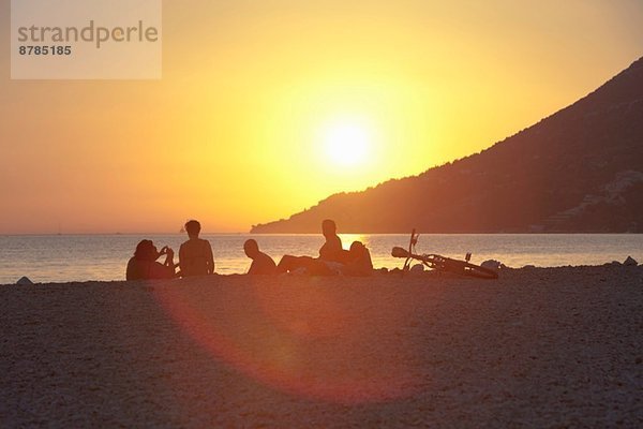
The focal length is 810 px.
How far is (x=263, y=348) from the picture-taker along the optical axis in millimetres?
10312

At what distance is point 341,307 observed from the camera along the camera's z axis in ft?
43.6

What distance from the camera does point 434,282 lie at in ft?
57.9

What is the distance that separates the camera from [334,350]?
10031 mm

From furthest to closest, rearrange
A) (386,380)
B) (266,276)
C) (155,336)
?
1. (266,276)
2. (155,336)
3. (386,380)

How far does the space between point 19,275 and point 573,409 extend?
5115 centimetres

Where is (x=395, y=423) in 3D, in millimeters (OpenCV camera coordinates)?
(653, 1827, 7059)

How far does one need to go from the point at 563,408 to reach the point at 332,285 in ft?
29.7

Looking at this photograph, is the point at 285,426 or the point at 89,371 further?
the point at 89,371

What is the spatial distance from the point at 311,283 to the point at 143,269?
457 cm

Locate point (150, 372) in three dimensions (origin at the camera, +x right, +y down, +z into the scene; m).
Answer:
(-1.90, 1.76, 8.95)

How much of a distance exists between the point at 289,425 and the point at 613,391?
331cm

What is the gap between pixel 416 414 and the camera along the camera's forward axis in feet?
23.9

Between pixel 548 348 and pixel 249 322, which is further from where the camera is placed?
pixel 249 322

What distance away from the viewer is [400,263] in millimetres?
56406

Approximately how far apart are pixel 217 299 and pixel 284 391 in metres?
6.27

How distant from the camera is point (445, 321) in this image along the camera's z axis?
39.0 feet

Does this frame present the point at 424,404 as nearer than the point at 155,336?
Yes

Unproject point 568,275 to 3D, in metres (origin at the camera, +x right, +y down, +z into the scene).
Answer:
(6.07, 1.49, 19.80)

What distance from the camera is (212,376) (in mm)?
8773

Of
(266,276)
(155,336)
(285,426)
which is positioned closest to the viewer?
(285,426)

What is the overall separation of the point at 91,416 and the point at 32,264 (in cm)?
6513

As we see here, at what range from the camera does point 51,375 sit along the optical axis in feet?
29.0
